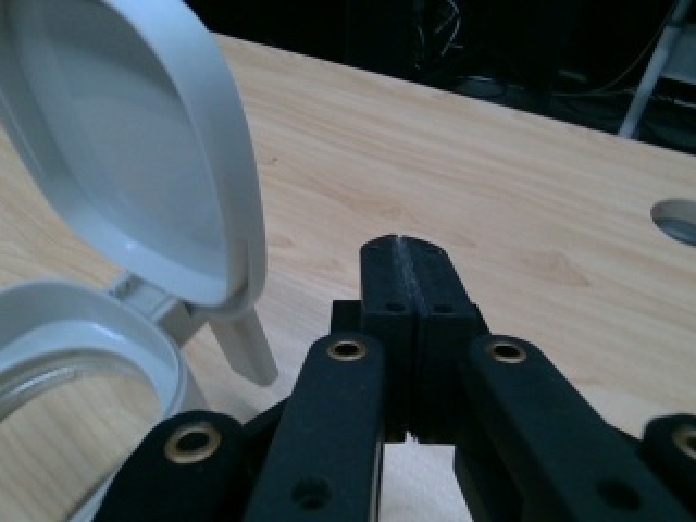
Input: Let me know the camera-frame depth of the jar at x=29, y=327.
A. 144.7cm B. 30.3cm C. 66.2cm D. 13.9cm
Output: D.
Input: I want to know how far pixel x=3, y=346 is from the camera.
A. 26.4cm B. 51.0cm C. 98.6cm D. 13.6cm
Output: D.
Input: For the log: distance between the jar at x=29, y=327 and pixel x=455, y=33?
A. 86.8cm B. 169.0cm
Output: B.
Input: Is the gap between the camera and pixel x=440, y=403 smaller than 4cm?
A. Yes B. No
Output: B.
